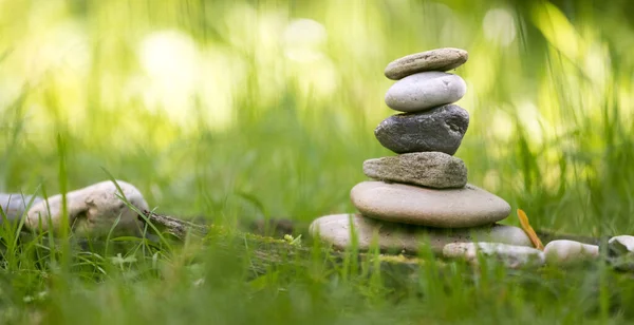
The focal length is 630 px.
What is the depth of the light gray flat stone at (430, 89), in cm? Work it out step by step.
Endpoints: (384, 100), (464, 80)
True size: about 34.9 cm
Apparent size = sqrt((464 - 384)^2 + (100 - 80)^2) = 82 px
Distance from the camera = focal length * true size / apparent size = 630 * 34.9 / 82 = 268.1 cm
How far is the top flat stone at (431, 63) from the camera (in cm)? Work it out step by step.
Endpoints: (383, 70), (468, 54)
True size: about 36.3 cm
Apparent size = sqrt((468 - 383)^2 + (70 - 54)^2) = 86 px
Distance from the camera = focal length * true size / apparent size = 630 * 36.3 / 86 = 265.9 cm
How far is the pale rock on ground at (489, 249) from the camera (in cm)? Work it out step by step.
Endpoints: (443, 247), (545, 260)
True size: about 36.3 cm
Apparent size = sqrt((545 - 443)^2 + (260 - 247)^2) = 103 px
Distance from the camera = focal length * true size / apparent size = 630 * 36.3 / 103 = 222.0 cm
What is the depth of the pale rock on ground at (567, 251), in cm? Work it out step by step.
Endpoints: (543, 253), (598, 247)
True size: about 19.9 cm
Apparent size = sqrt((598 - 543)^2 + (253 - 247)^2) = 55 px
Distance from the camera = focal length * true size / apparent size = 630 * 19.9 / 55 = 227.9 cm
